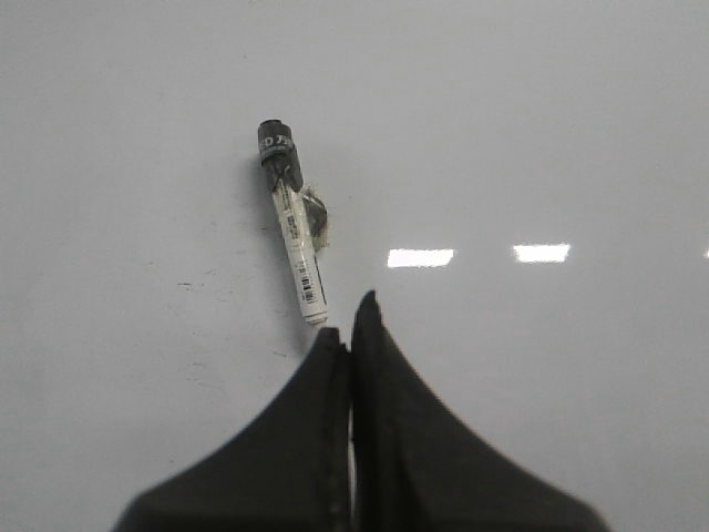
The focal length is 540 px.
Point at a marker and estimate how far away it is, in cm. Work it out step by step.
Location: (279, 155)
Edges: (270, 120), (317, 323)
Apparent size = √((317 - 270)² + (323 - 120)²) = 208 px
True size ≈ 11.6 cm
Distance = focal length × true size / apparent size = 540 × 11.6 / 208 = 30.1 cm
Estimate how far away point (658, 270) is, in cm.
32.4
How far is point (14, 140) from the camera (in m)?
0.33
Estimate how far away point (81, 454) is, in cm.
31.5
